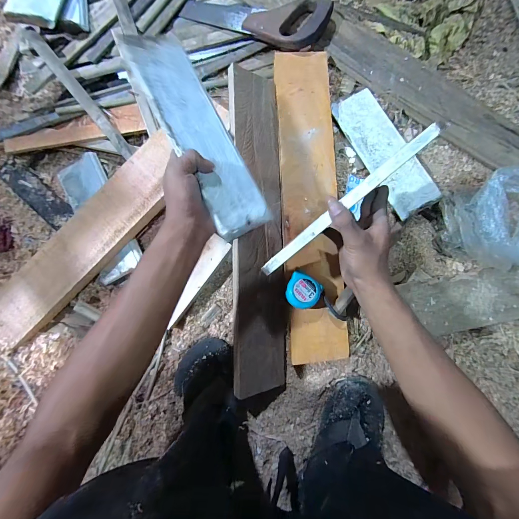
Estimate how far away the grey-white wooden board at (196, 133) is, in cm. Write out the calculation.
Edge pixels: (139, 35), (249, 231)
Real span ~ 28.4 cm
Span in the image = sqrt((249 - 139)**2 + (231 - 35)**2) = 225 px
Focal length ~ 250 px
Distance from the camera = focal length * real span / span in the image = 250 * 28.4 / 225 = 31.6 cm
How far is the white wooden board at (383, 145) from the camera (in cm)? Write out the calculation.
Edge pixels: (347, 97), (421, 208)
Real span ~ 25.9 cm
Span in the image = sqrt((421 - 347)**2 + (208 - 97)**2) = 133 px
Distance from the camera = focal length * real span / span in the image = 250 * 25.9 / 133 = 48.7 cm
